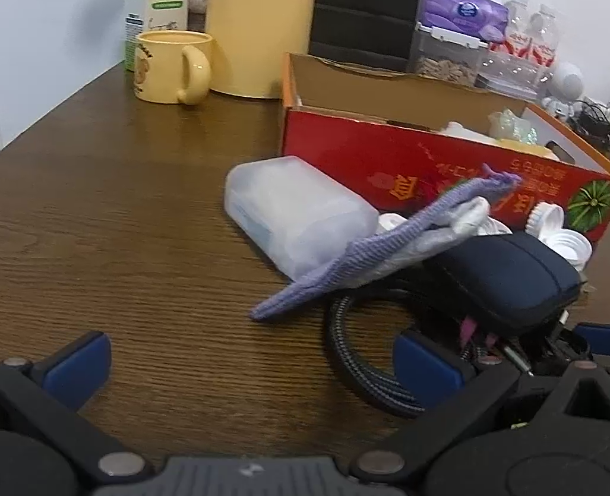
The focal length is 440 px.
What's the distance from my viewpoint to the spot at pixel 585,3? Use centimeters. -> 67.5 centimeters
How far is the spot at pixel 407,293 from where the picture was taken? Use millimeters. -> 254 millimeters
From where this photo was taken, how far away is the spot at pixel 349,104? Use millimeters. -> 519 millimeters
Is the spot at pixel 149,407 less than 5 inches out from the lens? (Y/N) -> N
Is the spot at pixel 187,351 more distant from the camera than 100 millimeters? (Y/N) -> Y
